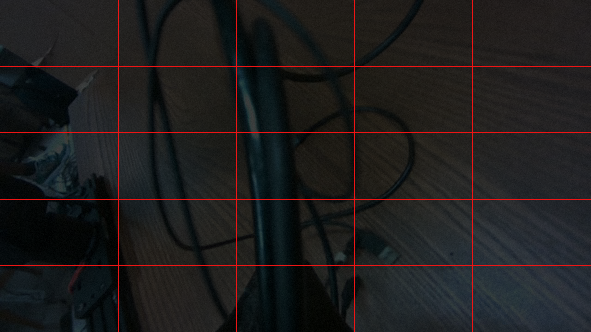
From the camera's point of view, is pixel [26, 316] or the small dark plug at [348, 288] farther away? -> pixel [26, 316]
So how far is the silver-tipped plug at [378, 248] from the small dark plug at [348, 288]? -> 0.042 m
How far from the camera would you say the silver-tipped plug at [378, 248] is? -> 0.256 m
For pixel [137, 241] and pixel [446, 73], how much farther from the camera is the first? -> 0.122 m
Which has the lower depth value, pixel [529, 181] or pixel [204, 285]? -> pixel [529, 181]
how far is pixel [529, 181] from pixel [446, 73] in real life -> 0.130 m
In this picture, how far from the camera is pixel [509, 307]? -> 0.201 m
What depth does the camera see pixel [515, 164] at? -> 0.235 m
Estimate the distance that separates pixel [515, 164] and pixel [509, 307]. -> 0.107 m
